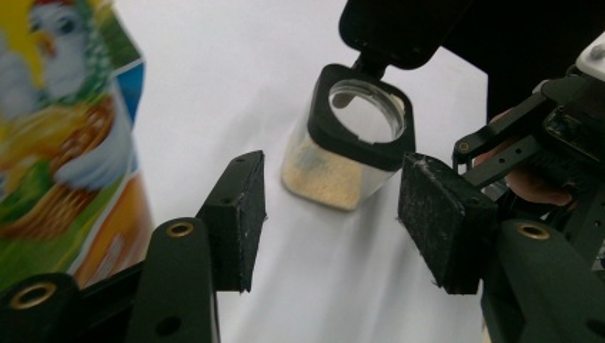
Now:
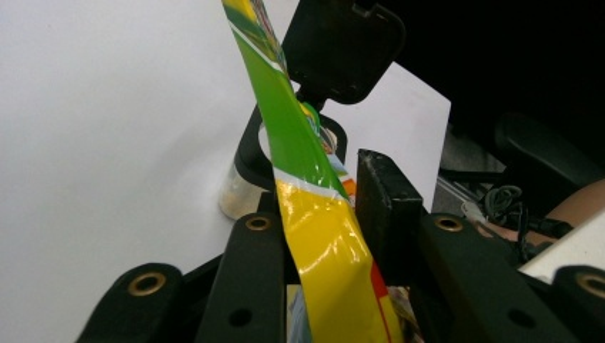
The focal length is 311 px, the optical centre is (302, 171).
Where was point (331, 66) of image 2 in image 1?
[393, 30]
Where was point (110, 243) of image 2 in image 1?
hidden
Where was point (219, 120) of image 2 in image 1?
[269, 101]
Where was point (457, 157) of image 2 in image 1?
hidden
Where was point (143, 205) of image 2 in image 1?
[210, 183]
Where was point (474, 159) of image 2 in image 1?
hidden
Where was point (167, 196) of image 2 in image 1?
hidden
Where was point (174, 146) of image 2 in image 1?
[231, 127]
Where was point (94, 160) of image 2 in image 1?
[160, 143]
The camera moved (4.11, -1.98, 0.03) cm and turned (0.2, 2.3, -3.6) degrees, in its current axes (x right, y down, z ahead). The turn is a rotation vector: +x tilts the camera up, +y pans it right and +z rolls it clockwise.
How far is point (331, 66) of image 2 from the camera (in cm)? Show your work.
In image 1: (393, 30)
Lens distortion: small
Corrected for the turn = (393, 30) rotated by (-0.2, -2.3, 3.6) degrees = (388, 38)
Disparity in x = 388 - 331 = 57 px
Pixels from centre = 388 - 302 = 86 px
Depth = (focal length × move right - pixels from centre × move ahead) / disparity = (311 × 4.11 - 86 × 0.03) / 57 = (1278.21 - 2.58) / 57 = 1275.63 / 57 = 22.4 cm
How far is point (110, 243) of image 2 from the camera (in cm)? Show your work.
In image 1: hidden, so can't triangulate
Depth ≈ 21.5 cm
